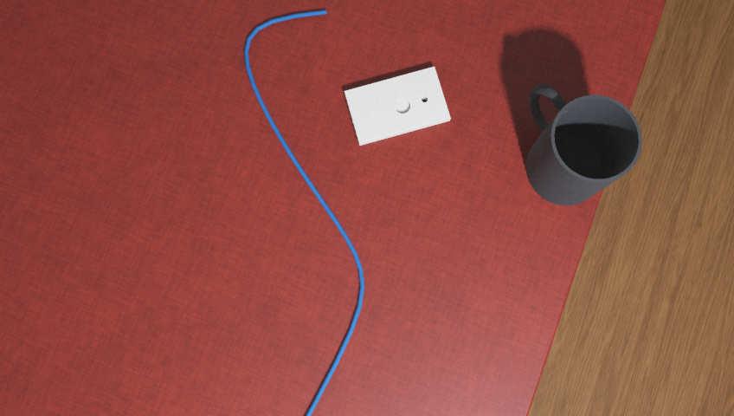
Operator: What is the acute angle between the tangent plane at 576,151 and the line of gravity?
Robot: 90°
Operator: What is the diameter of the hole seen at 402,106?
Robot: 16 millimeters
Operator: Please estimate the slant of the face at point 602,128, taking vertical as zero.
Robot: 0°
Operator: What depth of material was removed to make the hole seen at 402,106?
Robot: 5 millimeters
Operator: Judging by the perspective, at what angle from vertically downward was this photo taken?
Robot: 10°
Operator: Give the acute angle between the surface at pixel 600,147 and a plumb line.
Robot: 1°
